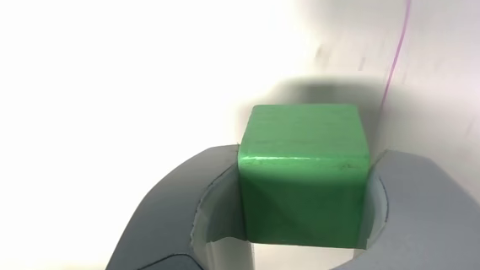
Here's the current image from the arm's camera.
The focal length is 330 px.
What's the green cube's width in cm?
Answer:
3.8 cm
